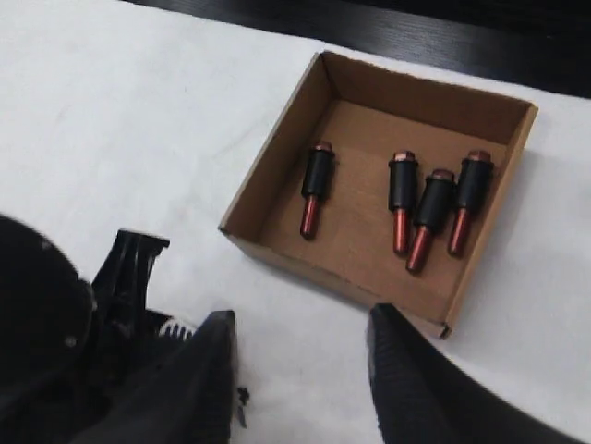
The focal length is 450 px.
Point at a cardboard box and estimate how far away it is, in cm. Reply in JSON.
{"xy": [278, 166], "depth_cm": 32.6}
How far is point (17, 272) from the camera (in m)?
0.146
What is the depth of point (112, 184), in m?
0.373
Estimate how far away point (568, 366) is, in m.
0.269
